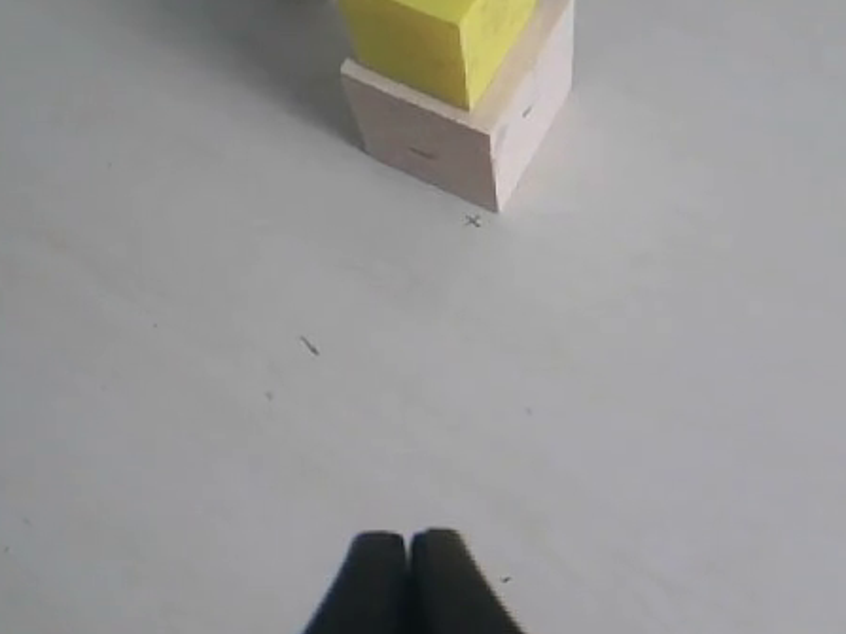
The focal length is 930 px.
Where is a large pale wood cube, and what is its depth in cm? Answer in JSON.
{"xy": [472, 152], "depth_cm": 43.4}
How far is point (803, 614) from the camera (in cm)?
40.1
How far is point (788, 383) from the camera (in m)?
0.43
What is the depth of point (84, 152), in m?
0.54
